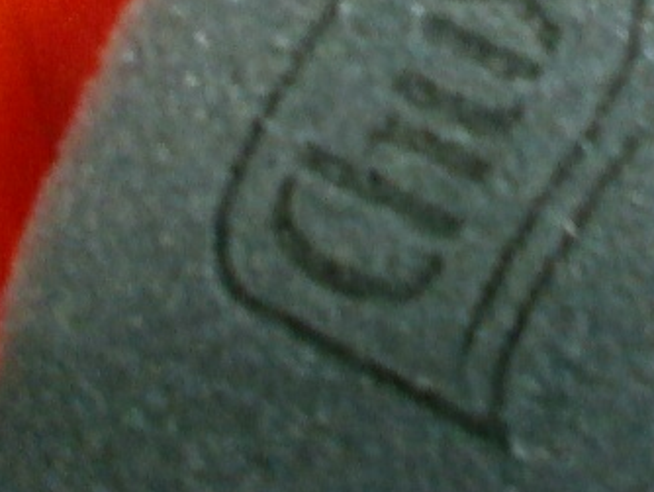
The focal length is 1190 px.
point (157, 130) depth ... 96 millimetres.
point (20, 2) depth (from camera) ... 196 millimetres.
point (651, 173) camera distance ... 88 millimetres.
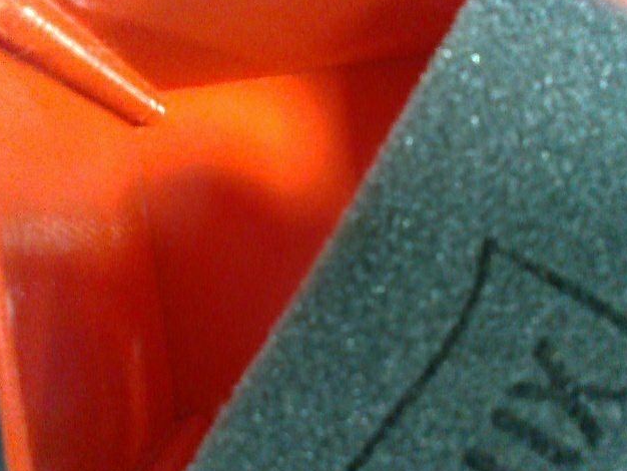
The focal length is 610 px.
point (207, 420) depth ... 158 millimetres.
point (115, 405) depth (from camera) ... 121 millimetres.
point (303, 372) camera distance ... 64 millimetres.
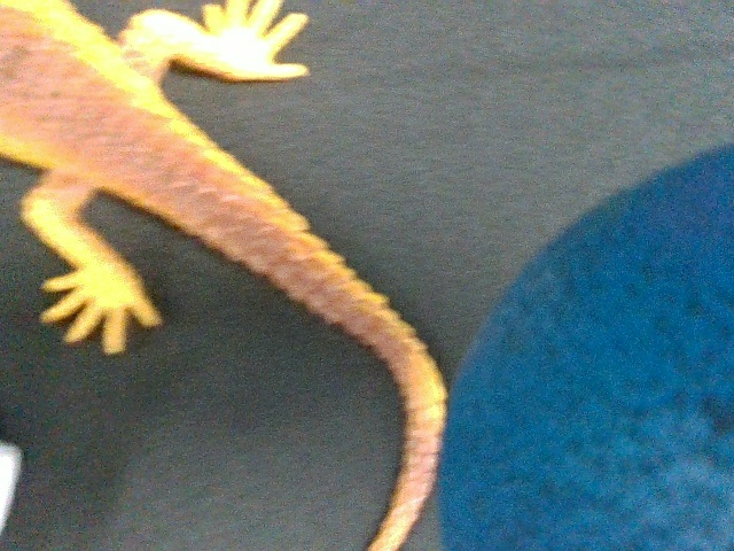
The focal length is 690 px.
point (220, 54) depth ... 176 millimetres.
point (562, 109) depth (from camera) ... 182 millimetres.
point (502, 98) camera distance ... 182 millimetres.
